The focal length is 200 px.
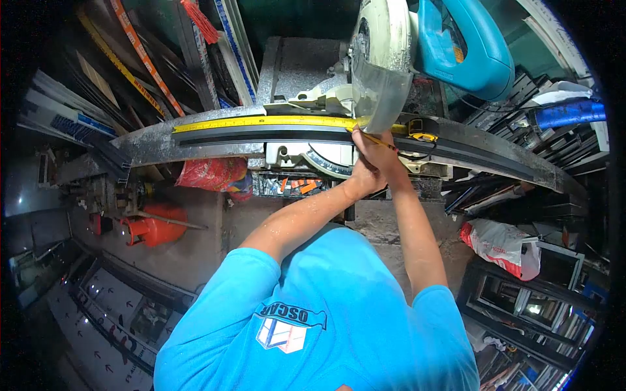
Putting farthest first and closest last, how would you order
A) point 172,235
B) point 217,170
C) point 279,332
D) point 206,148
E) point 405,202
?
point 172,235 > point 217,170 > point 206,148 > point 405,202 > point 279,332

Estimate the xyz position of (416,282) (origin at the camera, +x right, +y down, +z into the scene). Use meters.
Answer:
(0.212, 0.153, 0.348)

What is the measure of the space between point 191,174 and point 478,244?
190.5 cm

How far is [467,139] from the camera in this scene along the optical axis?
48.9 cm

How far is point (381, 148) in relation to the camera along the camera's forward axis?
0.361 meters

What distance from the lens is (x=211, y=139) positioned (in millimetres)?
502

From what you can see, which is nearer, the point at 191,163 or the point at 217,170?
the point at 191,163

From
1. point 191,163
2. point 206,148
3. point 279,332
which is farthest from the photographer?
point 191,163

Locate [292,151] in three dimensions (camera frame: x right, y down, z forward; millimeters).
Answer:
(-53, -149, 512)

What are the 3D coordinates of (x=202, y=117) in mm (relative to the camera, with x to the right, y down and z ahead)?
(-343, -281, 508)

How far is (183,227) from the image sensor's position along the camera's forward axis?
4.029 feet

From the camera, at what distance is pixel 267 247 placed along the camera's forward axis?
0.288 meters

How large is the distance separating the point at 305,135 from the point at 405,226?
1.057 ft

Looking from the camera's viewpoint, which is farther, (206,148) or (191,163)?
(191,163)

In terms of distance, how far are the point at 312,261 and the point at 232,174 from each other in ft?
2.710

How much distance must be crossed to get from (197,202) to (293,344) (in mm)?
1408

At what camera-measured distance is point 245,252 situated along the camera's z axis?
0.879 feet

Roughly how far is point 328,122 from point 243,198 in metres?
1.111

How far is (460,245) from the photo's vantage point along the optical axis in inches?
51.86

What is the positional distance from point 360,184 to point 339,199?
71 mm

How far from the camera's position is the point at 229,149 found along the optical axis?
51.8cm

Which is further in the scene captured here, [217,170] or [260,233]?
[217,170]

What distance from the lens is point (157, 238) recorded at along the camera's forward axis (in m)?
1.051
